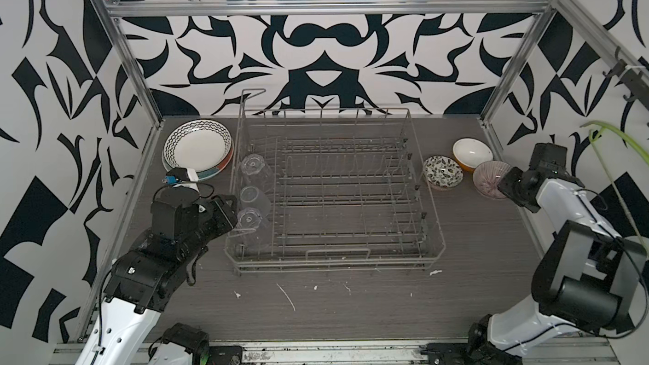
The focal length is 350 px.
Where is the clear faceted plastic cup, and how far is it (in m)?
(292, 226), 0.987 m
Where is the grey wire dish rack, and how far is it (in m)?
(321, 189), 1.000 m
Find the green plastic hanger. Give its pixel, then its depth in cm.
(592, 134), 80.0 cm
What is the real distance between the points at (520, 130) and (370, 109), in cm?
48.3
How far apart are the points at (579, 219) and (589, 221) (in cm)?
1.4
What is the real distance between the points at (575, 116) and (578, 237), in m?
0.517
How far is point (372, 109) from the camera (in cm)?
126.1
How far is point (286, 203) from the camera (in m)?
0.960
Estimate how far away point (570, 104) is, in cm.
89.5
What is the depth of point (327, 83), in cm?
116.9
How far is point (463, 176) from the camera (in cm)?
101.2
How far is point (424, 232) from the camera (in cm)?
87.2
